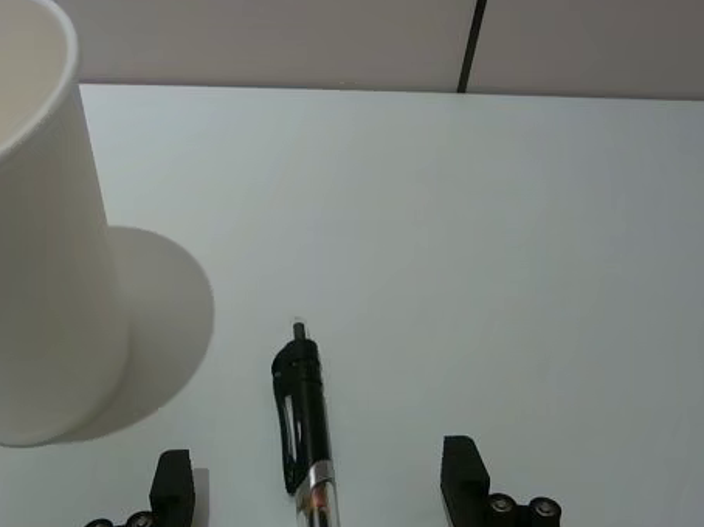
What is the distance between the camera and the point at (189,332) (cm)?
Depth: 21.7 cm.

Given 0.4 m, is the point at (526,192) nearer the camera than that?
yes

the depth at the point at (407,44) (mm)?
288 mm or so.

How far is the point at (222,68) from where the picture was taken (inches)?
The camera is 11.7 in from the point at (222,68).

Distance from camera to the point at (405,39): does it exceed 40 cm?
no

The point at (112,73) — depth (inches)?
Roughly 11.7 in from the viewpoint.

